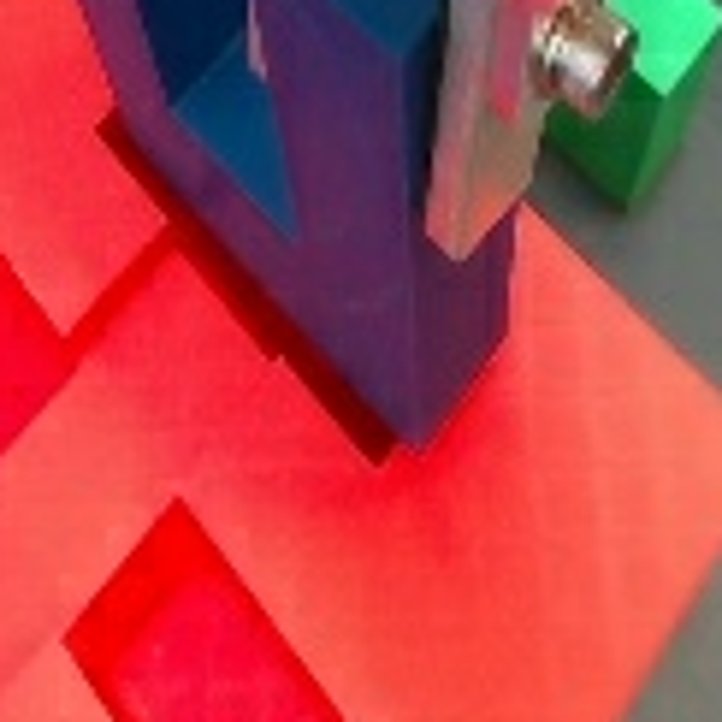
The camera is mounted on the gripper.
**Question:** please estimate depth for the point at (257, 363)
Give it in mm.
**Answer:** It's roughly 229 mm from the lens.

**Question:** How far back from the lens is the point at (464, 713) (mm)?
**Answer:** About 194 mm.

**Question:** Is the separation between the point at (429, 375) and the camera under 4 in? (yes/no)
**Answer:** no

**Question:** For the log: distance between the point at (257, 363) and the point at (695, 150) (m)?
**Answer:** approx 0.159 m

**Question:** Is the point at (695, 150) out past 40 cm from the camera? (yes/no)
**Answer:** no

